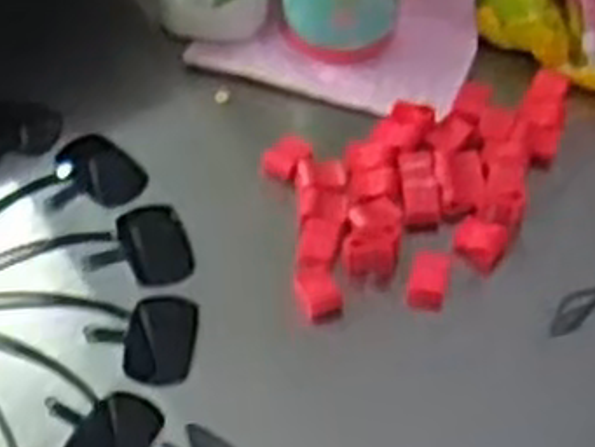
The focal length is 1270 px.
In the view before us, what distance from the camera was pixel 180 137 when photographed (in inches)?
31.11

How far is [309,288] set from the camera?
2.320ft

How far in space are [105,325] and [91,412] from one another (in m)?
0.059

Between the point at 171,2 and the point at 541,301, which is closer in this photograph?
the point at 541,301

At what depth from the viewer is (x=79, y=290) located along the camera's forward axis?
71.5 cm

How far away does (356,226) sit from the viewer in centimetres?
72.8

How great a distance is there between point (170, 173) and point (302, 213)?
89 millimetres

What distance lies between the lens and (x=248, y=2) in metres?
0.815

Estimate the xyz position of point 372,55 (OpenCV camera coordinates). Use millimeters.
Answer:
(47, -106, 826)

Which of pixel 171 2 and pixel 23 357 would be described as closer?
pixel 23 357

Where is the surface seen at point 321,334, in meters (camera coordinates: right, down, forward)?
(0.013, 0.062, 0.706)

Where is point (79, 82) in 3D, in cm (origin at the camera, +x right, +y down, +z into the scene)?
(-13.8, -8.8, 81.2)

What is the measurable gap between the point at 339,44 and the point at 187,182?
133 mm

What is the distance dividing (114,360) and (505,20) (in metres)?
0.329

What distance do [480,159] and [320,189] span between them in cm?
9.6

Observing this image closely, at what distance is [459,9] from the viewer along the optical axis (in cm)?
82.5

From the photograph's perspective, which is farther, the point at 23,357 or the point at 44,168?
the point at 44,168

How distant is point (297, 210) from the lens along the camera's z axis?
0.742m

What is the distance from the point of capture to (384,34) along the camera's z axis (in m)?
0.826

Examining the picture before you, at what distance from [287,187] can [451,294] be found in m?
0.118

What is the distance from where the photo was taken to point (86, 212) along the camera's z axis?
29.46 inches
